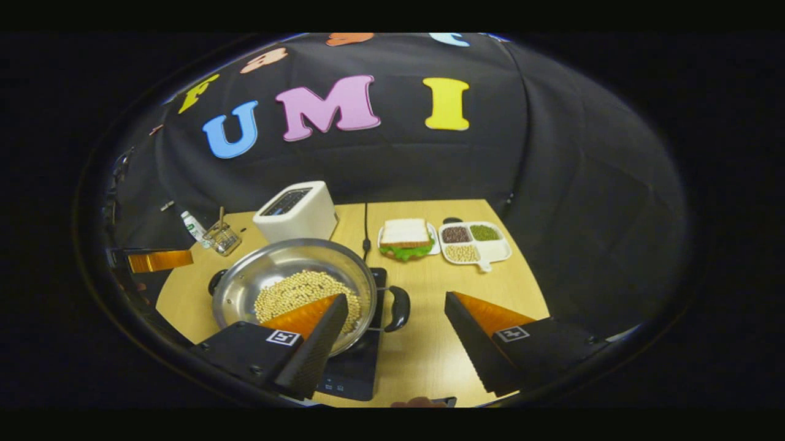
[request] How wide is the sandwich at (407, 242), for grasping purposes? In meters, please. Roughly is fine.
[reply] roughly 0.11 m
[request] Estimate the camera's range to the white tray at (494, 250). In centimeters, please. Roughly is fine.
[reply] Approximately 35 cm.
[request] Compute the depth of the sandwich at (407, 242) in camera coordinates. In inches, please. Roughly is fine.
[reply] It's 14 in away.
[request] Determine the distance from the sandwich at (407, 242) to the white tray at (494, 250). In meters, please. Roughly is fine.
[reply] My estimate is 0.19 m.
